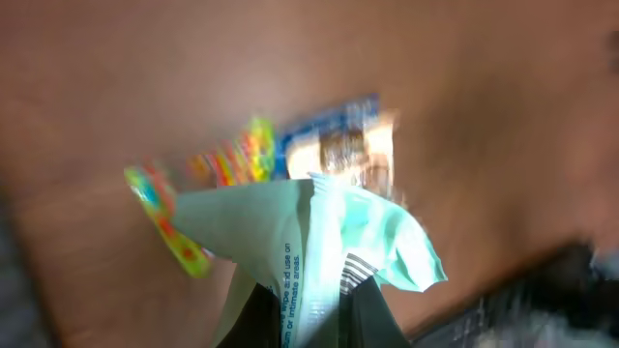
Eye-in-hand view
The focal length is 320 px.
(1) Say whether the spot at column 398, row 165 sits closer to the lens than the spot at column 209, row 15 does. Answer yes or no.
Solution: No
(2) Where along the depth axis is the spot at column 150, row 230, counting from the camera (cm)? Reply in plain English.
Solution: Its depth is about 37.1 cm.
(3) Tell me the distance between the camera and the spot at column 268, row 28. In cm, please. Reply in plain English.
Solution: Around 38.4 cm.
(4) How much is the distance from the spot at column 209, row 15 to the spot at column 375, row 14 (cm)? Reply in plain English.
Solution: approx 21.4 cm
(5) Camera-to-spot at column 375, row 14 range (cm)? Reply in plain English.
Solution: Approximately 41.6 cm.
